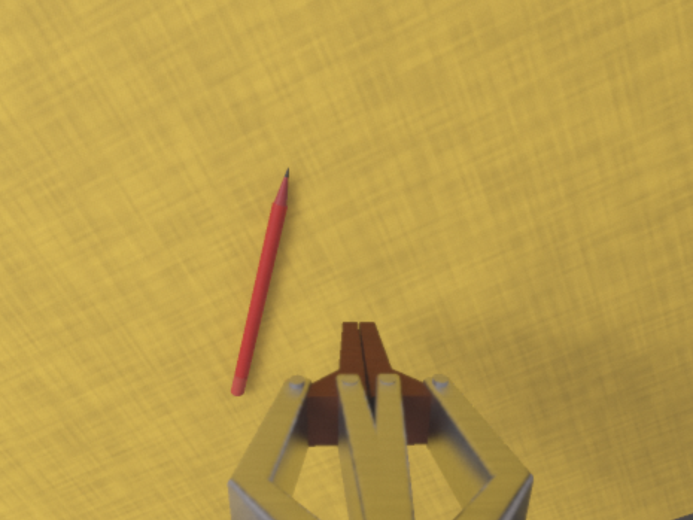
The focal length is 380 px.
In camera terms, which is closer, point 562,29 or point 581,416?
point 562,29

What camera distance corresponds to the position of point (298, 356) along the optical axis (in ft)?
0.706

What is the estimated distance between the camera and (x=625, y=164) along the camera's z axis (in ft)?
0.626

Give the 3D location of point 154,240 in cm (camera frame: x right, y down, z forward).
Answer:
(-9.9, -1.0, 19.6)

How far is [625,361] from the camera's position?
220 mm

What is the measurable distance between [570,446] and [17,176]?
13.40 inches

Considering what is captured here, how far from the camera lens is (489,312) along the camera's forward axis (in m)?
0.210

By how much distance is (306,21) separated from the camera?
0.171m

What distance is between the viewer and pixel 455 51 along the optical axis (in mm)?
176

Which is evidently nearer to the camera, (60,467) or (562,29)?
(562,29)

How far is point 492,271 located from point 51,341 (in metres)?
0.244

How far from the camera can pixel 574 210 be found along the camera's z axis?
0.196 m

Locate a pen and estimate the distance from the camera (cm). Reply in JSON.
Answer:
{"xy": [261, 288], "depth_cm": 19.6}

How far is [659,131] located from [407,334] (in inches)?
6.23

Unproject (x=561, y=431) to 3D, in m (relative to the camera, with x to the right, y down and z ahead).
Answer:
(0.131, 0.105, 0.232)

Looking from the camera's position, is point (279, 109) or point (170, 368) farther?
point (170, 368)

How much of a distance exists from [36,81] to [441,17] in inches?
7.31

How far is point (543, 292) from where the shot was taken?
0.208m
